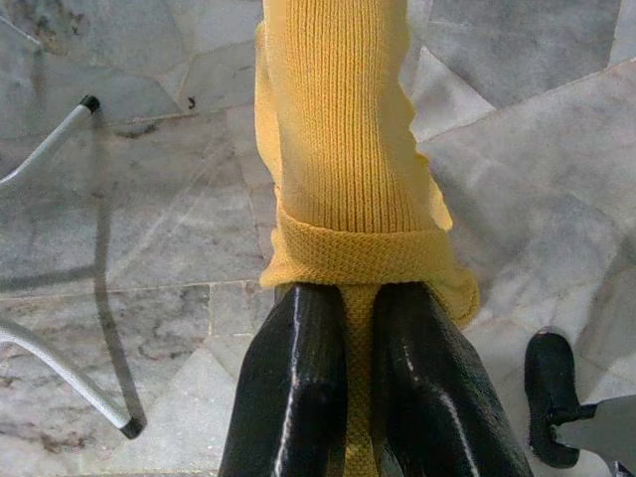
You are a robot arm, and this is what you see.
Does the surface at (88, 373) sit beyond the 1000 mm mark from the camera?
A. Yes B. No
B. No

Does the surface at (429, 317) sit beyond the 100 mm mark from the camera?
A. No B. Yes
A. No

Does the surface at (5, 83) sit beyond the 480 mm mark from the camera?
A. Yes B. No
A. Yes

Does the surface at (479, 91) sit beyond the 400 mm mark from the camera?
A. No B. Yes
B. Yes

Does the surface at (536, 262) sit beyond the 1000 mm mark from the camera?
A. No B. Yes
A. No

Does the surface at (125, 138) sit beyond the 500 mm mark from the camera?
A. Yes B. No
A. Yes

